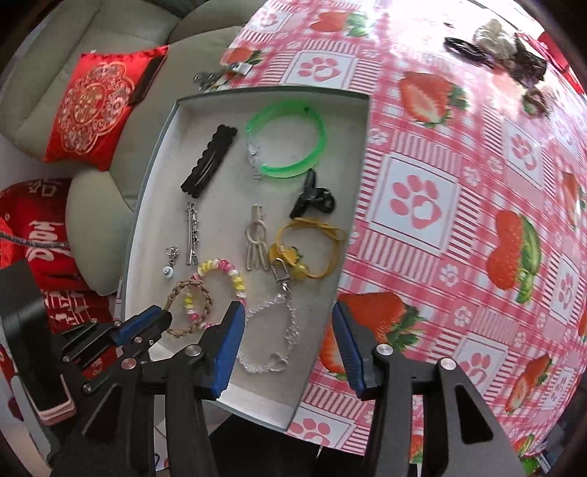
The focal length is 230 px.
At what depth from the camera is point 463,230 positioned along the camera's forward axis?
151mm

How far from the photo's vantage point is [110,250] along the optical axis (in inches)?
15.37

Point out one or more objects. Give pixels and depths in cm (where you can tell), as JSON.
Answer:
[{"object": "brown braided bracelet", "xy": [206, 294]}, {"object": "strawberry tablecloth", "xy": [459, 220], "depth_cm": 15.3}, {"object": "grey tray", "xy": [157, 156], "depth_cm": 20.3}, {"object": "clear crystal chain", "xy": [290, 330]}]

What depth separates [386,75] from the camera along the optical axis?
0.558 ft

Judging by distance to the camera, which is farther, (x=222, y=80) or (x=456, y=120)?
(x=222, y=80)

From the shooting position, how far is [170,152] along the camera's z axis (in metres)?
0.216

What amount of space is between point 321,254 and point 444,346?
143 mm

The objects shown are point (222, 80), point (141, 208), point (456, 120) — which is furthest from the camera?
point (222, 80)

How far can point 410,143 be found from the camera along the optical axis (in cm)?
16.5

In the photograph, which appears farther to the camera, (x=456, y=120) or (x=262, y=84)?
(x=262, y=84)

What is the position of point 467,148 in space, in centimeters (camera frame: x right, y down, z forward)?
(17.3, -9.8, 14.8)

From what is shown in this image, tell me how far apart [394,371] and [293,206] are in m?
0.148

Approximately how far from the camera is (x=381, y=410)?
0.164 feet

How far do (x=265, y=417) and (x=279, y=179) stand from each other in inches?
8.44

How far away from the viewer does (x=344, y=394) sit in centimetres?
17.4

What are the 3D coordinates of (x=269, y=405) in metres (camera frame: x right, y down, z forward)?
(-0.018, 0.149, 0.180)

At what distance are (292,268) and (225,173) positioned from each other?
0.113 m

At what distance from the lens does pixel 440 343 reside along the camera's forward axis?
0.153m
